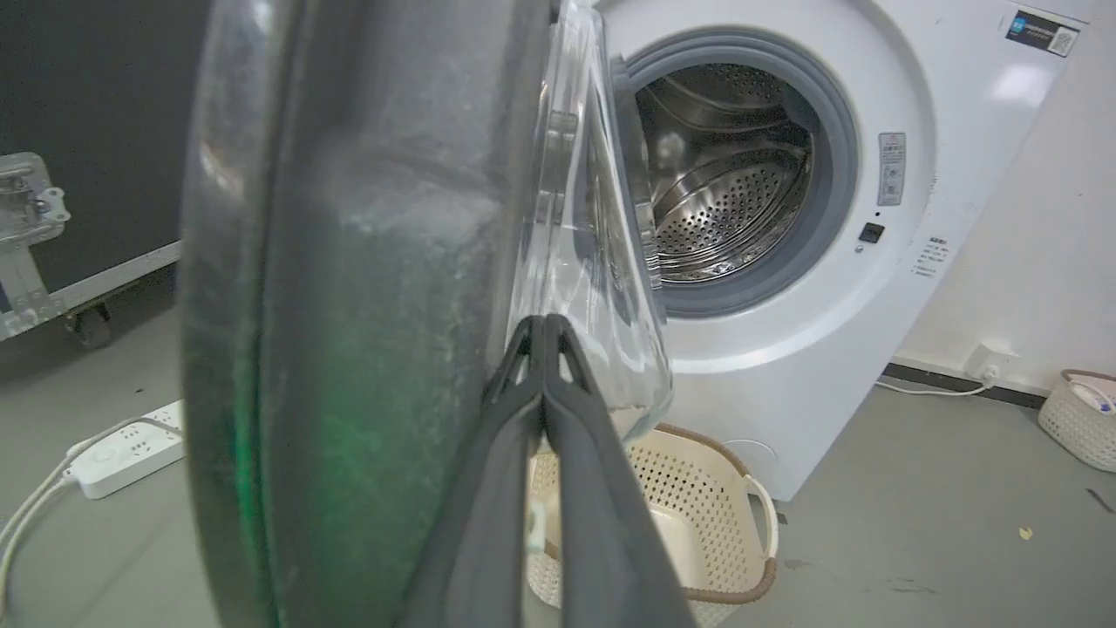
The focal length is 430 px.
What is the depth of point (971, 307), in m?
1.04
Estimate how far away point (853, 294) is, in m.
0.53
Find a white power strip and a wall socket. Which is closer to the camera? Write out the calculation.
White power strip: at (137, 450), depth ≈ 59.5 cm
Wall socket: at (990, 356), depth ≈ 107.1 cm
Depths: 59.5 < 107.1
Answer: white power strip
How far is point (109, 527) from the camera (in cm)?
52.4
